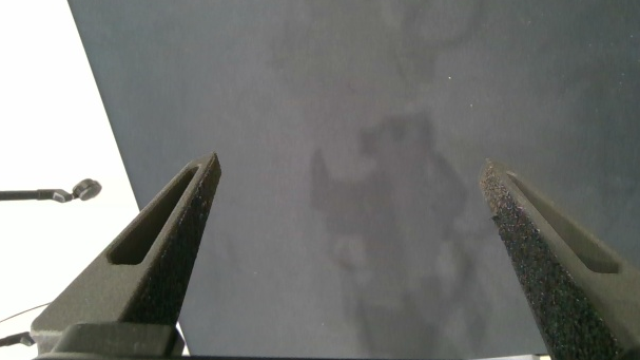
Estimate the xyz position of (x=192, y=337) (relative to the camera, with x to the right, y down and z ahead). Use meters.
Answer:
(-0.141, 0.174, 0.379)

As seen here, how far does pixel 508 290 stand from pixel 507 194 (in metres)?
0.239

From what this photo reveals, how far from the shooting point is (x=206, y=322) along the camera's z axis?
370 mm

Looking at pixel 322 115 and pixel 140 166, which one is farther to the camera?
pixel 140 166

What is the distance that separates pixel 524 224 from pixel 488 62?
0.705 ft

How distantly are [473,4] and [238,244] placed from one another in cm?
29.5

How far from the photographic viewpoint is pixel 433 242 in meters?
0.304

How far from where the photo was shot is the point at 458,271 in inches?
11.98

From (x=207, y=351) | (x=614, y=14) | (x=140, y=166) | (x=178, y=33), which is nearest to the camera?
(x=614, y=14)

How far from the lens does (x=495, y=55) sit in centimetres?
26.5

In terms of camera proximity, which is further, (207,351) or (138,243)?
(207,351)

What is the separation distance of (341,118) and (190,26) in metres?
0.162

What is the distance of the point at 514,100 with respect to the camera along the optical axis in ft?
0.882

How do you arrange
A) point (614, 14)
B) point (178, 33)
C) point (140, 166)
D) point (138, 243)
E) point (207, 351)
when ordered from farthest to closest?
1. point (207, 351)
2. point (140, 166)
3. point (178, 33)
4. point (614, 14)
5. point (138, 243)

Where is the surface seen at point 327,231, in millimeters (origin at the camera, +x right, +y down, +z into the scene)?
(7, 49, 323)

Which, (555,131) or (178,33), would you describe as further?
(178,33)

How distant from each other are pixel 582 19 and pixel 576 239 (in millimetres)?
244

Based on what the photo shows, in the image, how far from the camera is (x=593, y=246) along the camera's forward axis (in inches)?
3.36

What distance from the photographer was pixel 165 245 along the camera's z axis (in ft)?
0.266

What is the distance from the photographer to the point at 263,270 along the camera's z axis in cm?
34.4

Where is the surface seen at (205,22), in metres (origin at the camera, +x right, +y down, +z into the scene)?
(-0.104, -0.142, 0.307)

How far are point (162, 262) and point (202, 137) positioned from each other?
0.878 ft

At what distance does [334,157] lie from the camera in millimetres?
308
